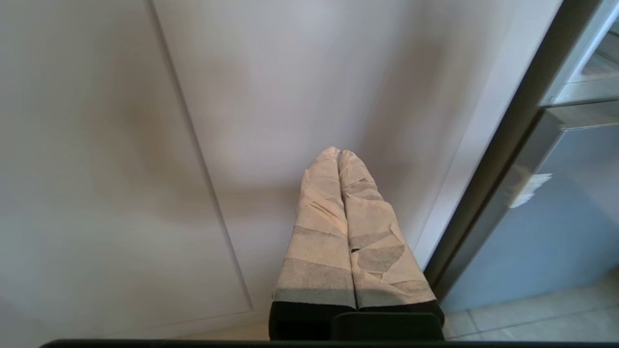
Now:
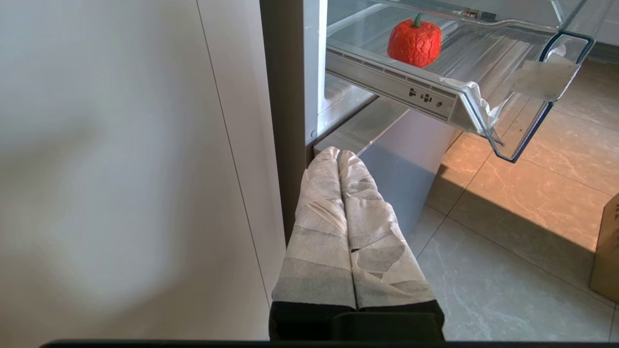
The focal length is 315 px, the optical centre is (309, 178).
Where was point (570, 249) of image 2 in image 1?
out of view
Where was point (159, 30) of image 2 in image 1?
out of view
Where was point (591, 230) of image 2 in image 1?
out of view
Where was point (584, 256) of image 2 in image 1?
out of view
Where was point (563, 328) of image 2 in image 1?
out of view
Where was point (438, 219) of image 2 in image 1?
hidden
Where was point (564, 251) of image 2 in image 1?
out of view
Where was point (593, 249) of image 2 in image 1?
out of view
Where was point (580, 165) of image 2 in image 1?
out of view
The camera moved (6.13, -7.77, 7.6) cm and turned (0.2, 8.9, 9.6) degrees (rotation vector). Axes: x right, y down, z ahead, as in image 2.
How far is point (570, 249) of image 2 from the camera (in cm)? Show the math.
Match in image 1: out of view, so can't triangulate
Estimated depth ≈ 121.4 cm
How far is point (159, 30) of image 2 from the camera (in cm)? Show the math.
Match in image 1: out of view, so can't triangulate
Estimated depth ≈ 22.1 cm
